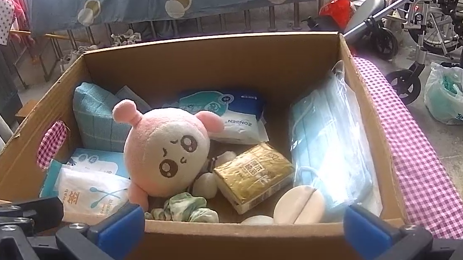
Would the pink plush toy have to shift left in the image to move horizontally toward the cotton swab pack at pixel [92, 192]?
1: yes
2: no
1
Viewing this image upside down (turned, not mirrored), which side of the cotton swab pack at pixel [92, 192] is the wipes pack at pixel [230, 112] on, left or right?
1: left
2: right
1
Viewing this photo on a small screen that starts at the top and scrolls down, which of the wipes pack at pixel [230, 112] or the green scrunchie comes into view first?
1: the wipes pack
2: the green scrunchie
1
